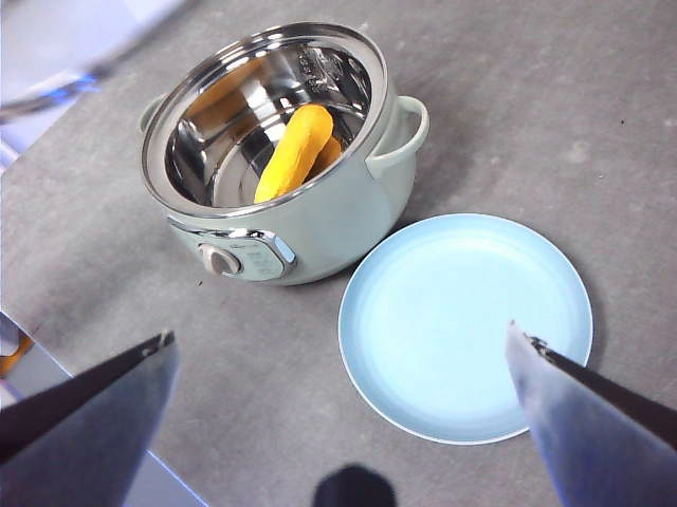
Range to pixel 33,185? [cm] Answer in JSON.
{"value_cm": 71.1}

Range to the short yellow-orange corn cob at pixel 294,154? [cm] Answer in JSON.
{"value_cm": 46.1}

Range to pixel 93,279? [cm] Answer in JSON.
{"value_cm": 56.9}

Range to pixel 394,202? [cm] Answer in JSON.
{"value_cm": 42.8}

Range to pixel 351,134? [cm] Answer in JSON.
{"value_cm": 49.5}

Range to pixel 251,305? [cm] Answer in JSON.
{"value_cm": 48.2}

